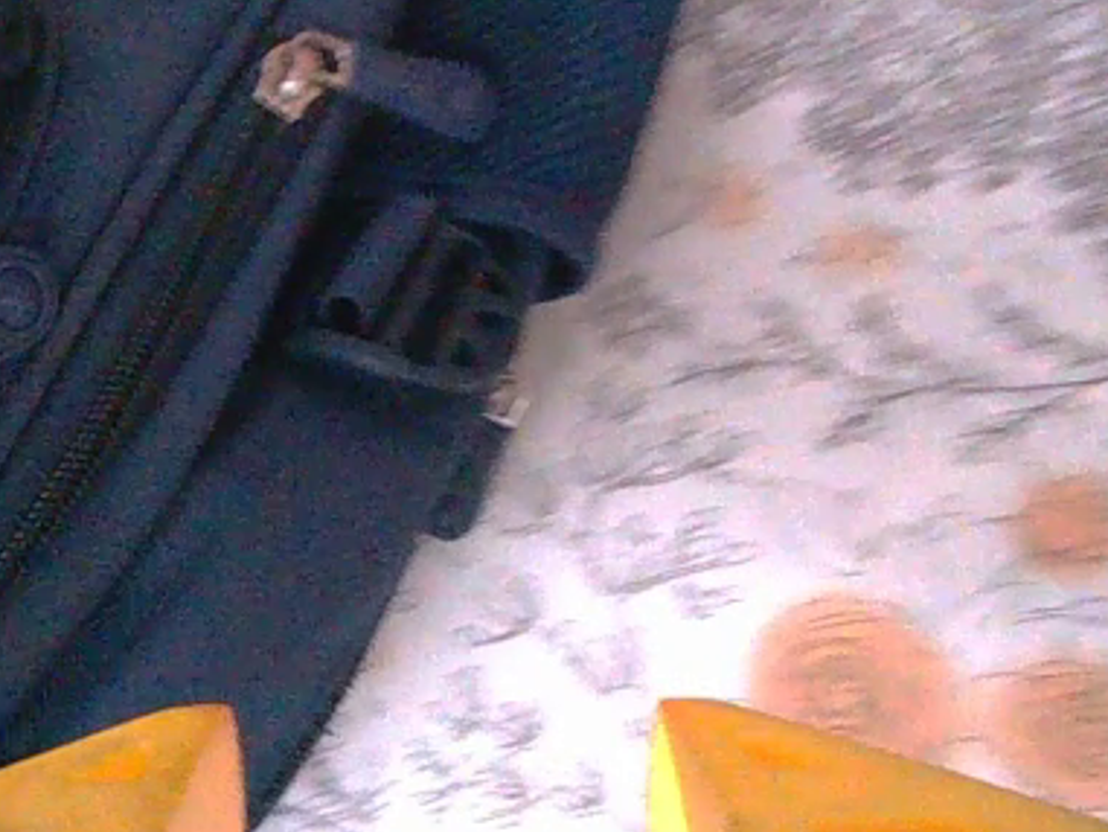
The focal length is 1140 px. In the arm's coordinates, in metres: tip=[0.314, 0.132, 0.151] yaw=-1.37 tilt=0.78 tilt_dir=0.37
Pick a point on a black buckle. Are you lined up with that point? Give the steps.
Black buckle: pixel (420, 295)
Spot straight below the gripper: (556, 732)
Gap right in the image ≈ -0.015 m
Gap up in the image ≈ 0.068 m
Image right, in the arm's axes = (cos(yaw), sin(yaw)) = (cos(-1.37), sin(-1.37)) = (0.199, -0.980)
Image up, in the arm's axes = (-sin(yaw), cos(yaw)) = (0.980, 0.199)
Move = gap right * image right + gap up * image up = -0.015 * (0.199, -0.980) + 0.068 * (0.980, 0.199) = (0.064, 0.028) m
Target = tip + move = (0.314, 0.132) + (0.064, 0.028) = (0.378, 0.160) m
Length of the move = sqrt(0.064^2 + 0.028^2) = 0.070 m
Lined up (within 0.02 m)? 0.070 >= 0.02, so no
